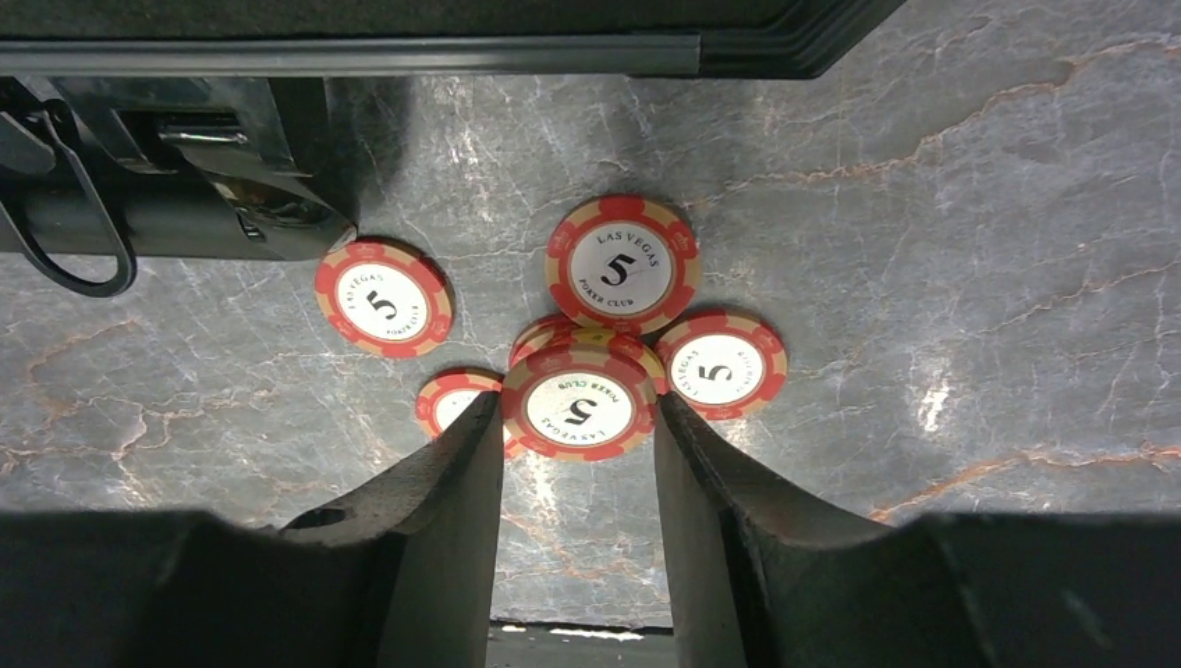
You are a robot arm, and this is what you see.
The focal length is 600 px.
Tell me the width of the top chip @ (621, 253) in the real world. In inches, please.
1.6 in
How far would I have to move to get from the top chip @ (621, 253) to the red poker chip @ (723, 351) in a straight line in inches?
1.7 in
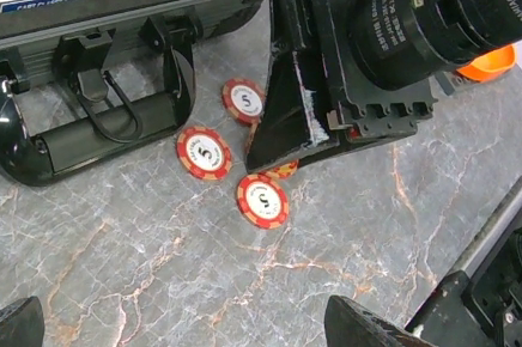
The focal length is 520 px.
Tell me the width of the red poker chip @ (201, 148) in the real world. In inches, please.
1.6 in
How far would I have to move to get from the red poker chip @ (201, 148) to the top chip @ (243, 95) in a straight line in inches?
2.7 in
